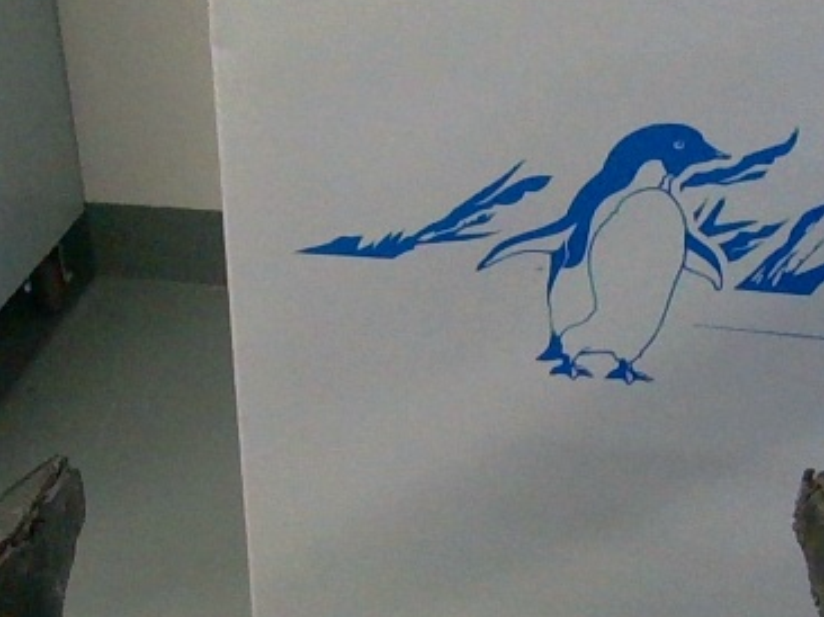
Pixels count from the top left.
distance left right from fingers to the fridge at (x=651, y=79)?
Answer: Right: 106 mm
Moving forward 460 mm along where it's aimed, does the hand stay short of the fridge at (x=651, y=79)? Reply YES or NO.
Answer: NO
